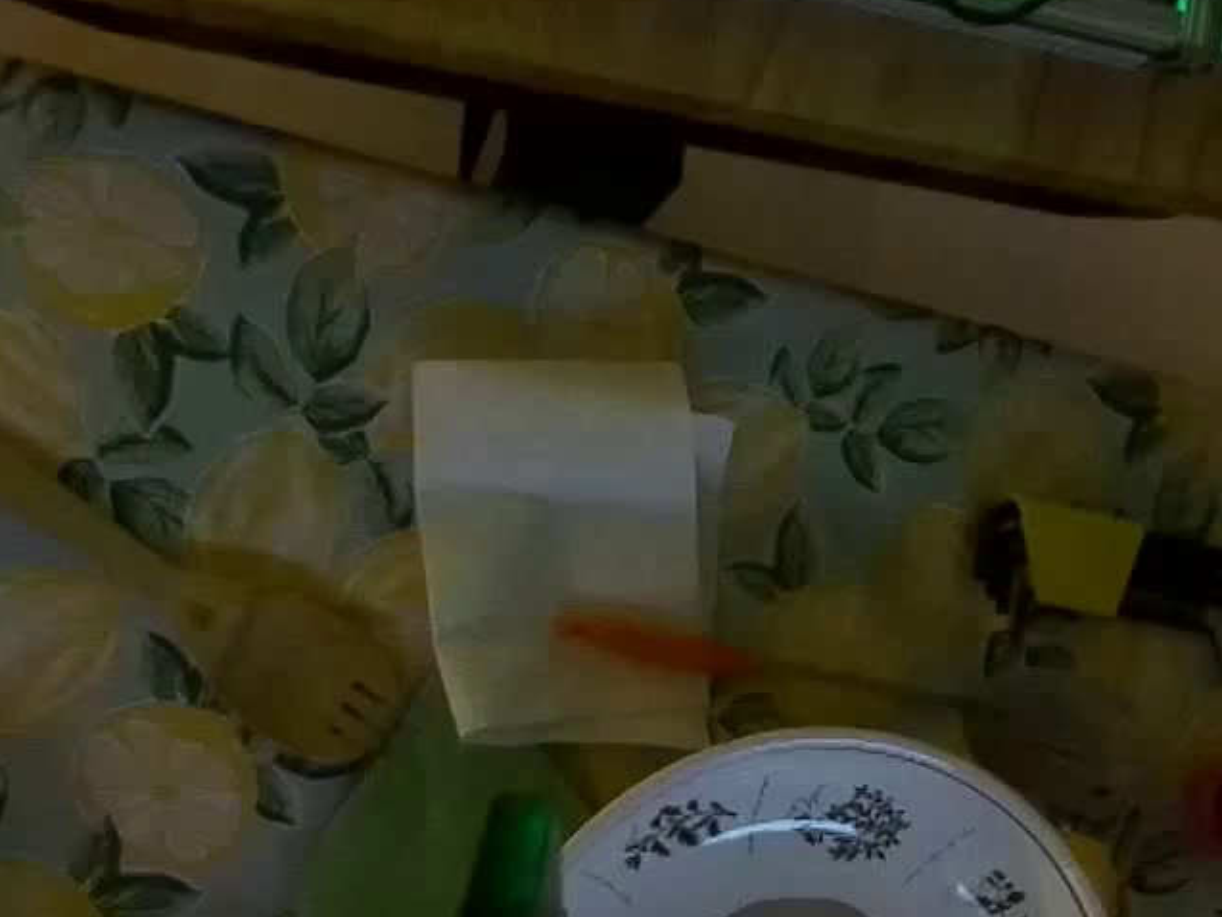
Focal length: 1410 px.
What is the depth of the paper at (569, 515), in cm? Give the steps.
Real size ≈ 17.7 cm
Edge pixels: (565, 739), (572, 363)
Apparent size = √((572 − 565)² + (739 − 363)²) = 376 px
Distance = focal length × real size ÷ apparent size = 1410 × 17.7 ÷ 376 = 66.4 cm
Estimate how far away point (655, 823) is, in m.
0.58
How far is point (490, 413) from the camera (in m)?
0.65
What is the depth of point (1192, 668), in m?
0.76
